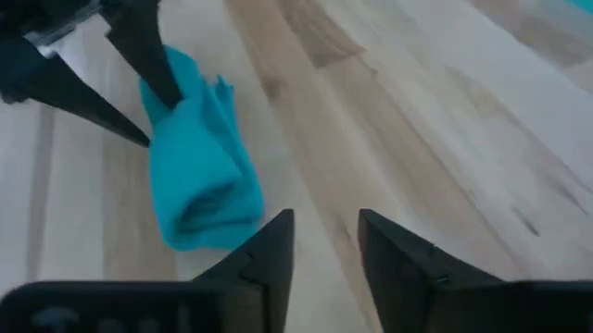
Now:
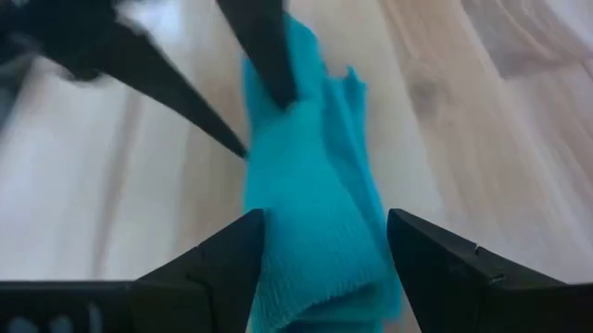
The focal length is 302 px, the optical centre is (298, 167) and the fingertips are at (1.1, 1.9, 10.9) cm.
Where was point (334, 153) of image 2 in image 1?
[213, 130]
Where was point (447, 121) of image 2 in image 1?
[287, 102]
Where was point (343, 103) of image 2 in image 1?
[217, 98]
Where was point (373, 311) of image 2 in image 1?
[244, 209]
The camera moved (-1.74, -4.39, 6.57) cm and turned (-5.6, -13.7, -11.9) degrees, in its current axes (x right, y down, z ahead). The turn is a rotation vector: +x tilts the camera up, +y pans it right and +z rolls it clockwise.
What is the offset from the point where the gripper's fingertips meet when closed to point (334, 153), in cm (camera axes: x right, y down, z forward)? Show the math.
Same point in image 1: (213, 130)
Lens distortion: small
Without the rotation = (213, 130) rotated by (5.6, 13.7, 11.9) degrees = (298, 92)
Shift in y = 92 - 153 = -61 px
Pixels from centre = 92 - 167 = -75 px
Depth = (focal length × move down - pixels from centre × move ahead) / shift = (302 × (-4.39) - (-75) × 6.57) / (-61) = (-1325.78 - (-492.75)) / (-61) = -833.03 / (-61) = 13.7 cm
Right of the camera = (x - centre x) × depth / focal length = (334 - 298) × 13.7 / 302 = 1.6 cm
Down from the camera = (y - centre y) × depth / focal length = (153 - 167) × 13.7 / 302 = -0.6 cm
From the fingertips = (right, down, depth) - fingertips = (1.6, -0.6, 13.7) - (1.1, 1.9, 10.9) = (0.5, -2.5, 2.8) cm
Between the fingers? no
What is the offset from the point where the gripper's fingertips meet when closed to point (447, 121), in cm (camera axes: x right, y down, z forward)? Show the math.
Same point in image 1: (287, 102)
Lens distortion: small
Without the rotation = (287, 102) rotated by (5.6, 13.7, 11.9) degrees = (378, 75)
Shift in x = 378 - 447 = -69 px
Pixels from centre = 378 - 298 = 80 px
Depth = (focal length × move right - pixels from centre × move ahead) / shift = (302 × (-1.74) - 80 × 6.57) / (-69) = (-525.48 - 525.6) / (-69) = -1051.08 / (-69) = 15.2 cm
Right of the camera = (x - centre x) × depth / focal length = (447 - 298) × 15.2 / 302 = 7.5 cm
Down from the camera = (y - centre y) × depth / focal length = (121 - 167) × 15.2 / 302 = -2.3 cm
From the fingertips = (right, down, depth) - fingertips = (7.5, -2.3, 15.2) - (1.1, 1.9, 10.9) = (6.4, -4.2, 4.3) cm
Between the fingers? no
